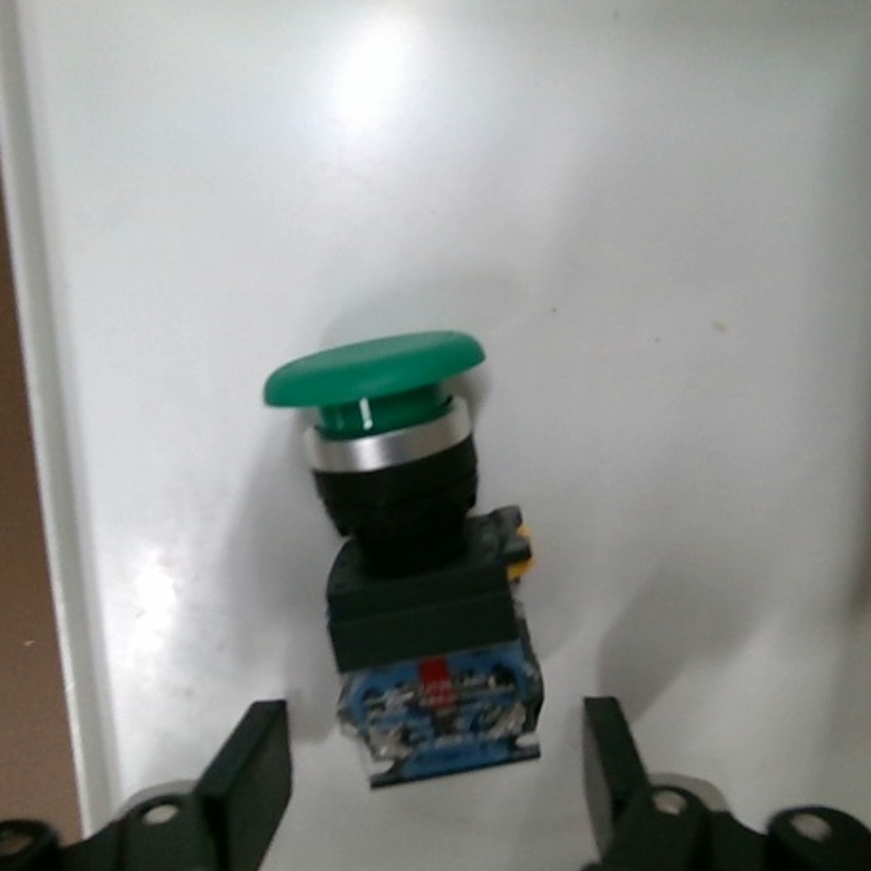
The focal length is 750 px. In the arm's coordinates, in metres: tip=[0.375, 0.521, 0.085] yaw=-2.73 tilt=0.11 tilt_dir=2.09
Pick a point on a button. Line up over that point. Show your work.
Button: pixel (413, 555)
Spot straight below the gripper: (435, 723)
Error right in the picture ≈ -0.001 m
Error up in the picture ≈ 0.051 m
Picture right, in the arm's axes = (cos(yaw), sin(yaw)) = (cos(-2.73), sin(-2.73)) = (-0.916, -0.400)
Picture up, in the arm's axes = (-sin(yaw), cos(yaw)) = (0.400, -0.916)
Move = error right · picture right + error up · picture up = -0.001 · (-0.916, -0.400) + 0.051 · (0.400, -0.916) = (0.021, -0.046) m
Target = tip + move = (0.375, 0.521) + (0.021, -0.046) = (0.396, 0.475) m
Distance to move = √(0.021² + (-0.046)²) = 0.051 m
Lined up before moving (within 0.02 m)? 0.051 ≥ 0.02, so no
